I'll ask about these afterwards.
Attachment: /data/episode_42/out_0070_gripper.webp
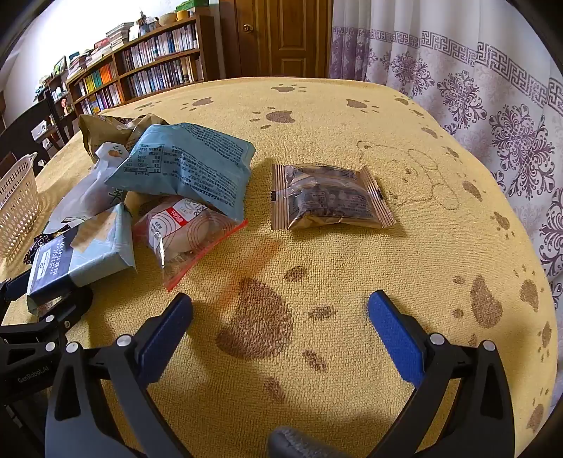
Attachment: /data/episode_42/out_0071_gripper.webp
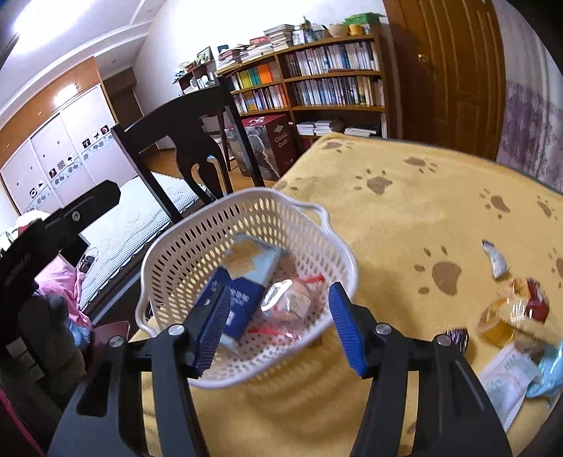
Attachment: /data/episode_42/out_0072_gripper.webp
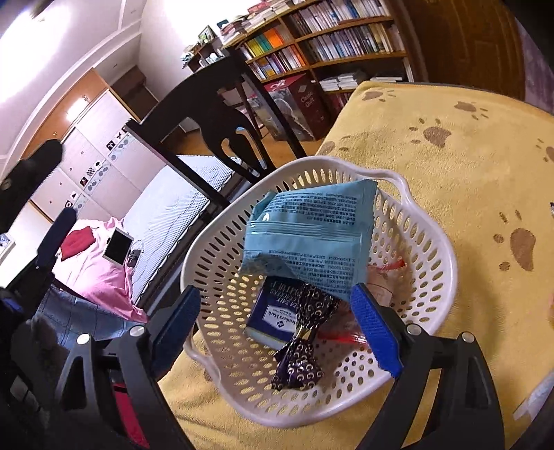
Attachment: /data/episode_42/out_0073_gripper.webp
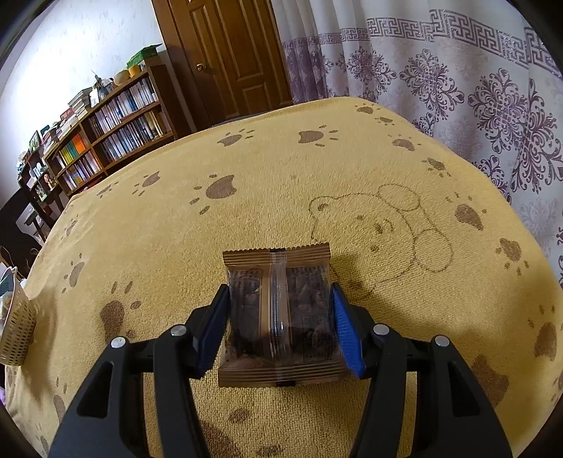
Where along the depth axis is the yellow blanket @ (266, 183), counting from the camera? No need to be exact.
22 centimetres
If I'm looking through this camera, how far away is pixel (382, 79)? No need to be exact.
37 centimetres
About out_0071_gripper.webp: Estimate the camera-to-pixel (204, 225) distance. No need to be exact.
22 centimetres
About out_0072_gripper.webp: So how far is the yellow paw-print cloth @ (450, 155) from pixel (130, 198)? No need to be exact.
403 centimetres
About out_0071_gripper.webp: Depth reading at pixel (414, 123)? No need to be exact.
122 centimetres
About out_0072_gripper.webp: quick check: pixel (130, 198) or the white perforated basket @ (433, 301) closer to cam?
The white perforated basket @ (433, 301)
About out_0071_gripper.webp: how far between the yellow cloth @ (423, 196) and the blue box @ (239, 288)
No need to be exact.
27 centimetres
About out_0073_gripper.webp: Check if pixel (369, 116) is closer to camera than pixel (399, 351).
Nope
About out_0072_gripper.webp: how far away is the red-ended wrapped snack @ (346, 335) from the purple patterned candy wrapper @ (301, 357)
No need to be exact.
4 centimetres
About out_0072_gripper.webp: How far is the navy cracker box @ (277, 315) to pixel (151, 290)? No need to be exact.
117 centimetres
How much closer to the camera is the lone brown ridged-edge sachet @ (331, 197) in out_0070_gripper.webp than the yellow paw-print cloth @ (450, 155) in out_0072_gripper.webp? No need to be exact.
4 centimetres
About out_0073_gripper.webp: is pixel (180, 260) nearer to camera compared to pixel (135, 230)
Yep
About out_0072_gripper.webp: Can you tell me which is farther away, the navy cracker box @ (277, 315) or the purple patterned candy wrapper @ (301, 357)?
The navy cracker box
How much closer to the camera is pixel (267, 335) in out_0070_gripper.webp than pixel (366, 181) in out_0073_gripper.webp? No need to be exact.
9 centimetres
